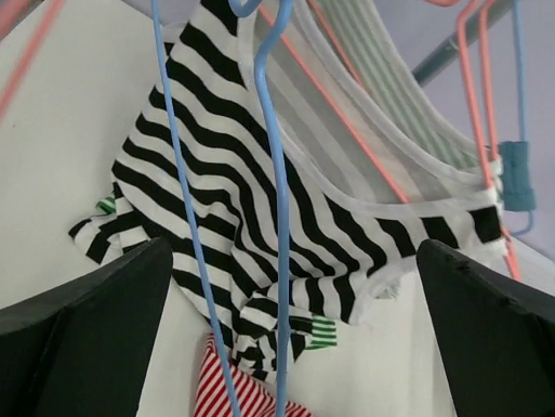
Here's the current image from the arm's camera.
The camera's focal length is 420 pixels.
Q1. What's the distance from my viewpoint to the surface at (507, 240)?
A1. 11.7 inches.

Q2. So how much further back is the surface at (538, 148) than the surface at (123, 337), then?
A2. 22.6 inches.

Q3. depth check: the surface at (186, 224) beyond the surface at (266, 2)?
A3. Yes.

